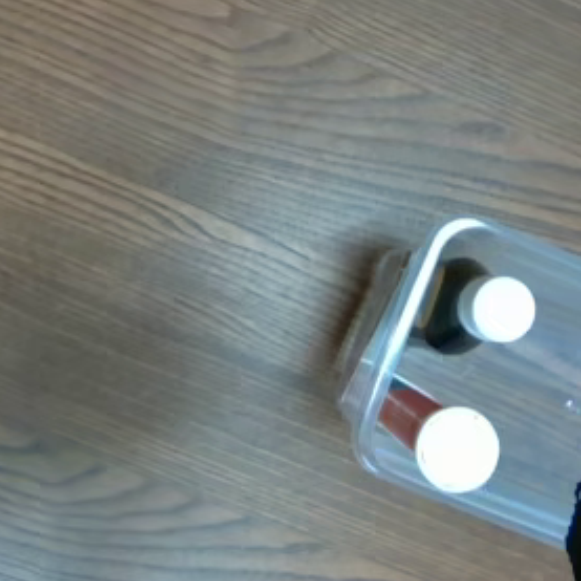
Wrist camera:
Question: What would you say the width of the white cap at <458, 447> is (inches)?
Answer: 1.3 in.

